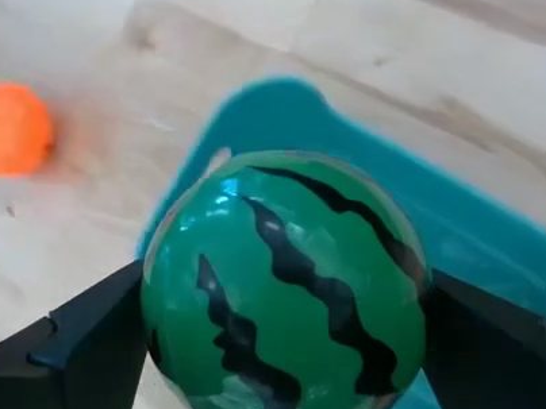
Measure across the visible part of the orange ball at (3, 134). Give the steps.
Real span ≈ 4.8 cm
Opposite edges: (3, 83), (3, 174)
Span in the image = 174 - 83 = 91 px
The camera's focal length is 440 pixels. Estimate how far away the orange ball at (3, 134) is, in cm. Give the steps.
Distance from the camera = focal length · real span / span in the image = 440 · 4.8 / 91 = 23.2 cm
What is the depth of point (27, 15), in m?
0.267
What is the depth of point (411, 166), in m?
0.186
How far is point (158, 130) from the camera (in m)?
0.230
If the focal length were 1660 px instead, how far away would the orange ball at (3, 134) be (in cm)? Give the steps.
Distance from the camera = focal length · real span / span in the image = 1660 · 4.8 / 91 = 87.6 cm
